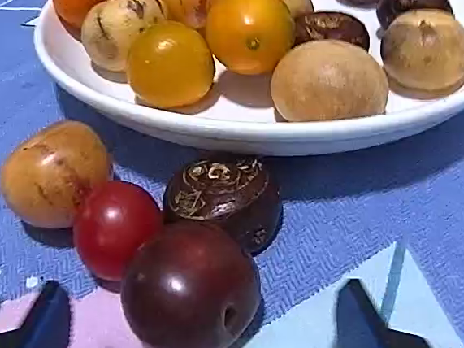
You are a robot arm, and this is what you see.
- If the image is split into two equal columns numbered 0 and 1 from the left, which holds the red tomato at pixel (119, 217), column 1 or column 0?
- column 0
- Suppose someone exchanges the positions of the red tomato at pixel (119, 217) and the dark brown fruit at pixel (191, 290); where would the red tomato at pixel (119, 217) sit relative to the dark brown fruit at pixel (191, 290) in the photo, right or left?
- right
